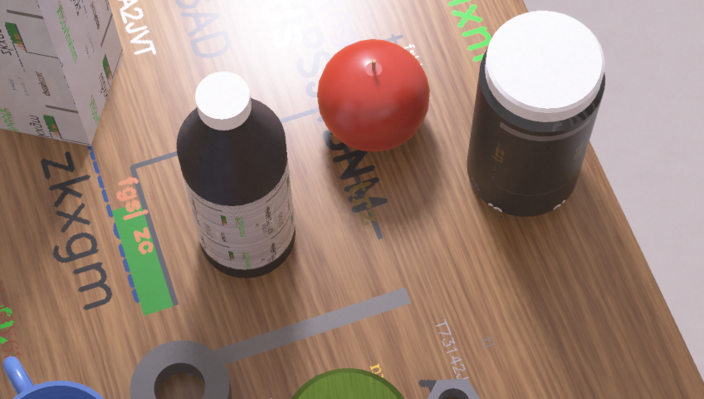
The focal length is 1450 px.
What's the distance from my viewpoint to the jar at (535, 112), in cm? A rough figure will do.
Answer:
85
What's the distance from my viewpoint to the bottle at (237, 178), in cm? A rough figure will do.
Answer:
83
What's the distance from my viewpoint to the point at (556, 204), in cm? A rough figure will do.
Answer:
96
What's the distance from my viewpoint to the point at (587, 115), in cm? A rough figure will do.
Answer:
86
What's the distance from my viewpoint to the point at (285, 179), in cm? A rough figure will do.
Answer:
87
